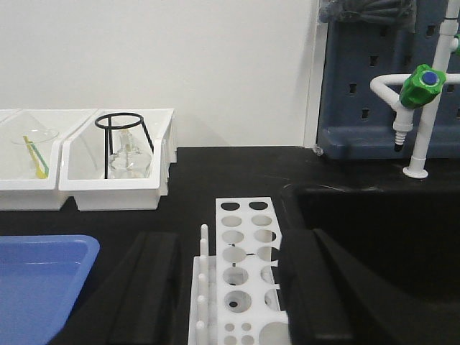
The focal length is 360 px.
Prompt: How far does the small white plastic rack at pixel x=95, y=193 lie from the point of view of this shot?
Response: 22.4 inches or so.

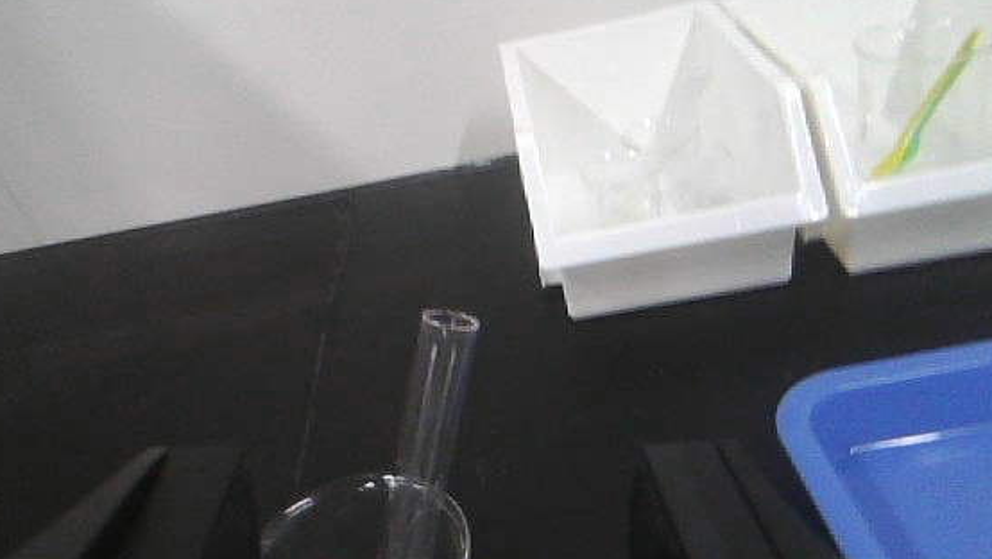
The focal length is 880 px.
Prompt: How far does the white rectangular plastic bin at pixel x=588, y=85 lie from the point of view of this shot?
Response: 26.0 inches or so.

